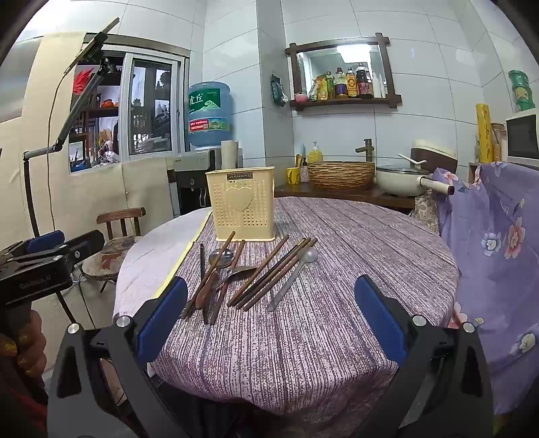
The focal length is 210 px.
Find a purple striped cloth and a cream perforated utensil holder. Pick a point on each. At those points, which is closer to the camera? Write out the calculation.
Purple striped cloth: pixel (309, 362), depth ≈ 15.4 cm
Cream perforated utensil holder: pixel (240, 193), depth ≈ 41.3 cm
Depths: 15.4 < 41.3
Answer: purple striped cloth
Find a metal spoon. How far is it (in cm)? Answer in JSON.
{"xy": [309, 254], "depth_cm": 35.2}
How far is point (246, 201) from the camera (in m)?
0.418
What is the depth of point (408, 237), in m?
0.402
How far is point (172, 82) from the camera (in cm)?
103.0
